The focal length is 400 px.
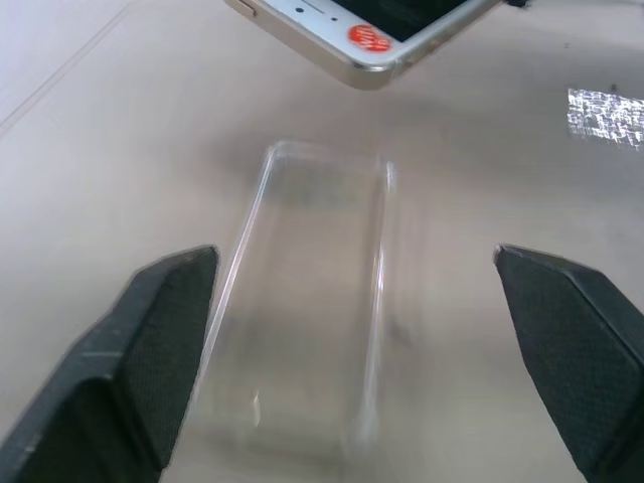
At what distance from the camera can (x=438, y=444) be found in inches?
4.29

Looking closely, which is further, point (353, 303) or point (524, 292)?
point (353, 303)

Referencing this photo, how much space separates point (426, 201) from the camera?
0.167m

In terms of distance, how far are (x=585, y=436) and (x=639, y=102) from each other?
0.228 metres

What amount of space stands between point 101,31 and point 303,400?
0.247 meters

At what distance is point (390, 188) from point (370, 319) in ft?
0.202

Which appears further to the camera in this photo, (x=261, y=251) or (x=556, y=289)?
(x=261, y=251)

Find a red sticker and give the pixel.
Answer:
[366, 39]

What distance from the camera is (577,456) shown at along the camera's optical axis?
67 millimetres

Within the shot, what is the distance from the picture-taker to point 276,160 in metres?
0.176

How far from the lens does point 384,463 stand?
108mm

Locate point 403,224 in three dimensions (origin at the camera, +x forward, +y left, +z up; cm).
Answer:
(16.1, -3.3, 0.7)

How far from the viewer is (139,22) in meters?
0.243

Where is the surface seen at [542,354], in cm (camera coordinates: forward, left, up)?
(7.8, -4.4, -2.2)

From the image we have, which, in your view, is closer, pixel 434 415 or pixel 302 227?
pixel 434 415

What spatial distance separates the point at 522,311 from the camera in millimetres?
86

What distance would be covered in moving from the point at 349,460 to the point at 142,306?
75 mm

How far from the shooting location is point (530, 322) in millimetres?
83

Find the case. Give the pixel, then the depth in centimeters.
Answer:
[311,302], 14.0 centimeters
